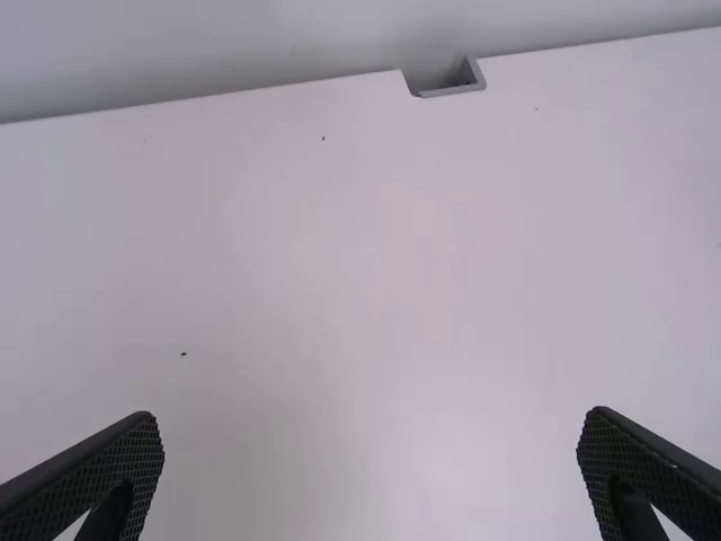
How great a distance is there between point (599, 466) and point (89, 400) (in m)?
0.254

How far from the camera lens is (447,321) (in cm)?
28.5

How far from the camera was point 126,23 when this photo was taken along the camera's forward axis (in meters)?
0.274

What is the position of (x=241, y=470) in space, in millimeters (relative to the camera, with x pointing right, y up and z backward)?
(-71, -107, -240)

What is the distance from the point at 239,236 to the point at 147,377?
10.0 centimetres

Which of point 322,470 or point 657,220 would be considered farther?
point 657,220

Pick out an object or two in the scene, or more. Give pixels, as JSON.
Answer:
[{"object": "small notch", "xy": [447, 82]}]

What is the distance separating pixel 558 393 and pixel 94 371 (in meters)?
0.279

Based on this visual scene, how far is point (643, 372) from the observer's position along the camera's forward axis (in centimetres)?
29.4

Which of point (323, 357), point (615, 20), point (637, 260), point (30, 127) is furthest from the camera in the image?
point (615, 20)

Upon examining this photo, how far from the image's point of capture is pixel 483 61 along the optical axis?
367 mm

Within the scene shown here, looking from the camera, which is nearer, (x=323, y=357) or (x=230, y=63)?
(x=323, y=357)

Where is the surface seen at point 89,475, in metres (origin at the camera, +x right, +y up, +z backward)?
(-0.046, -0.033, -0.072)

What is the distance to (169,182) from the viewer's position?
0.948 ft

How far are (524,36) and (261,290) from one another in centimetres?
31.9

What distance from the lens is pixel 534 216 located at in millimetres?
322

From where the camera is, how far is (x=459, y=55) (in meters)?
0.383

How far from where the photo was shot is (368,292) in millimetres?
284
